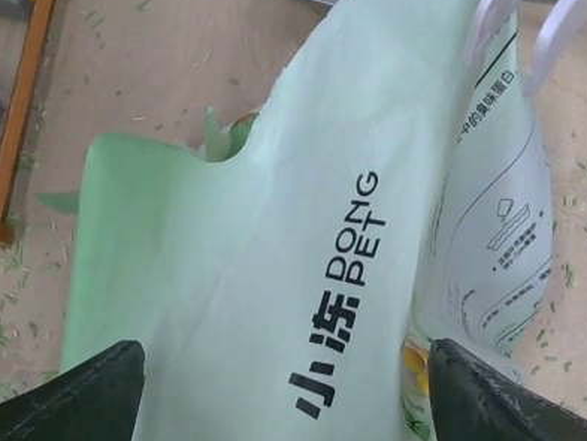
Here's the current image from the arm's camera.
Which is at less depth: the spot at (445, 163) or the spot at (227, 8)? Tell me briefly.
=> I'd say the spot at (445, 163).
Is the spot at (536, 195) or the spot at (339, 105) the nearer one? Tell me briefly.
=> The spot at (339, 105) is the nearer one.
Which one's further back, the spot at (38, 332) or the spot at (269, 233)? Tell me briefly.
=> The spot at (38, 332) is further away.
